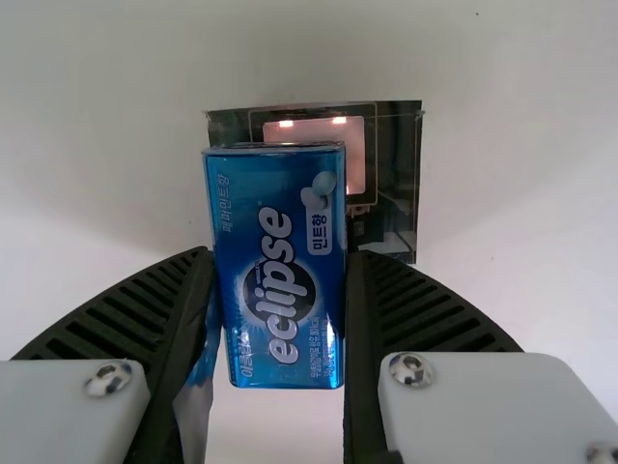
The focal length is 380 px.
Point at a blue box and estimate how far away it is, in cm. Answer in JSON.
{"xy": [277, 195], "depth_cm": 10.1}
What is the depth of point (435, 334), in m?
0.08
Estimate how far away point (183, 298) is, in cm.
9.7
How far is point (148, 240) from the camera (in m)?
0.14
